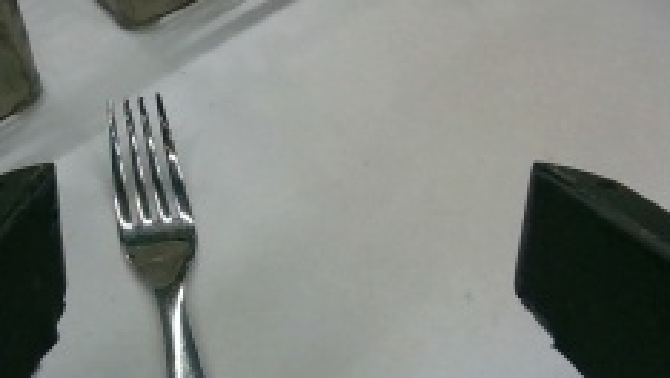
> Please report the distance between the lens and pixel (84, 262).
Approx. 7.4 inches.
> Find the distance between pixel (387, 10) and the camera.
Approx. 10.7 inches.
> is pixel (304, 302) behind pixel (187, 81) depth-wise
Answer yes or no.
No.
